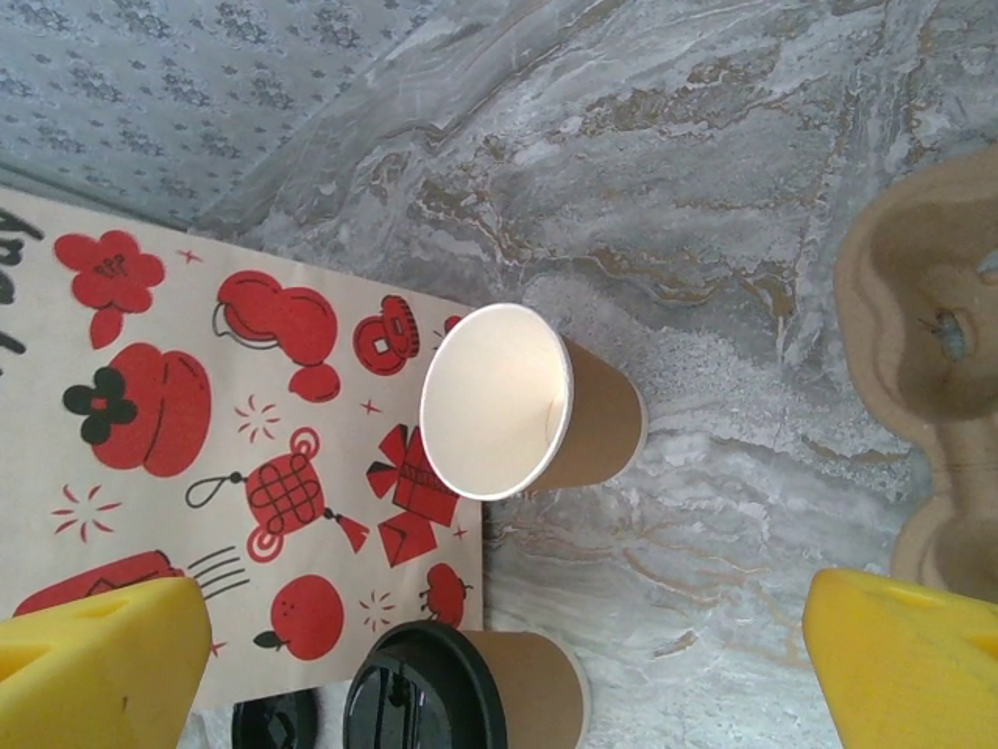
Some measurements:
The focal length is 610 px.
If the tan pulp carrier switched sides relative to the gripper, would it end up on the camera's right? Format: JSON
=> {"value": "no"}
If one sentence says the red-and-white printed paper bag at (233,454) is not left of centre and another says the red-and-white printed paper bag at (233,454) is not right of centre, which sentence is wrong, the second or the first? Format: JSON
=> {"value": "the first"}
